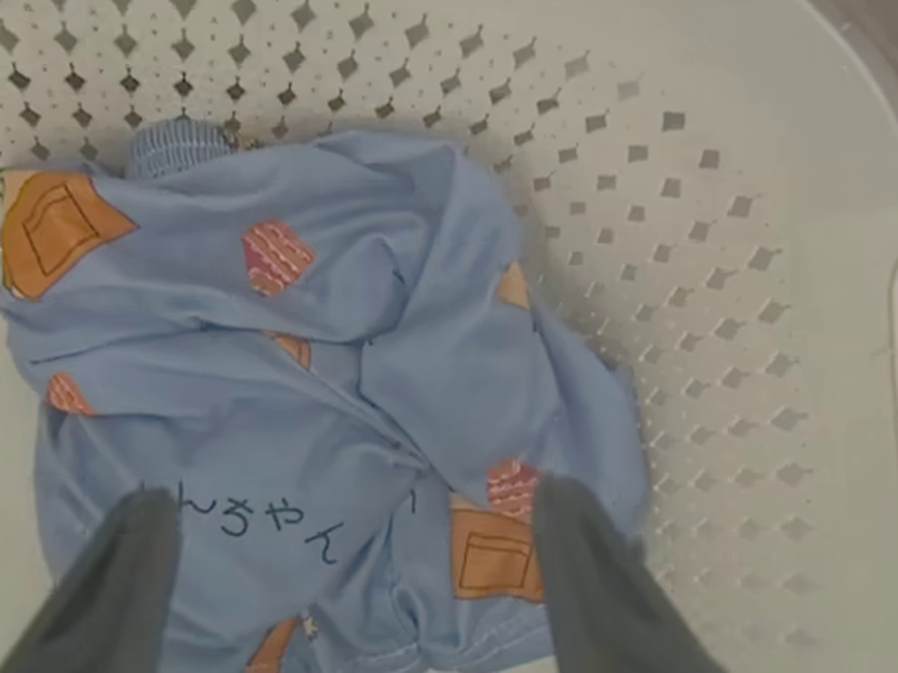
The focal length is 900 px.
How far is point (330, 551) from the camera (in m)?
0.218
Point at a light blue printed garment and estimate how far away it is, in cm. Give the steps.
Position in the image: (293, 361)
Opposite edges: (37, 465), (599, 359)
Size in the image = √((599 − 37)² + (465 − 359)²) = 572 px
True size ≈ 14.7 cm
Distance = focal length × true size / size in the image = 900 × 14.7 / 572 = 23.1 cm
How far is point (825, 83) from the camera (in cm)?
16.9
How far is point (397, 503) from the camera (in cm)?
22.9
